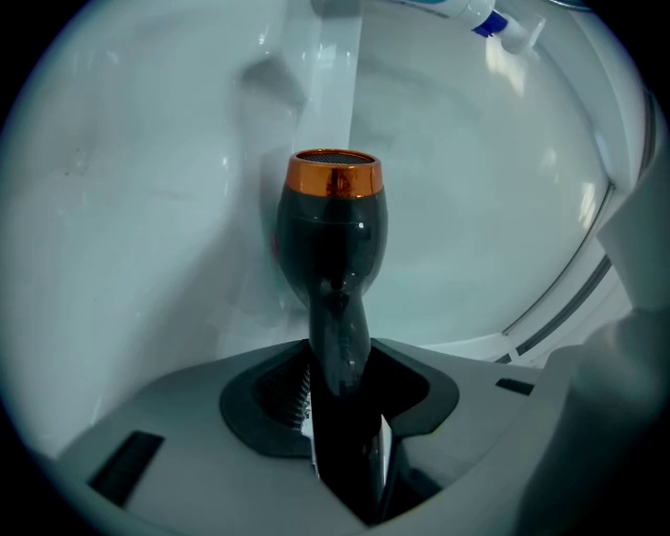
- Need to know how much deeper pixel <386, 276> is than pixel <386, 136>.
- 262mm
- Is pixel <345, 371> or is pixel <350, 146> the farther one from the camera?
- Pixel <350, 146>
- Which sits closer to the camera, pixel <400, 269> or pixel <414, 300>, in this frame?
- Pixel <400, 269>
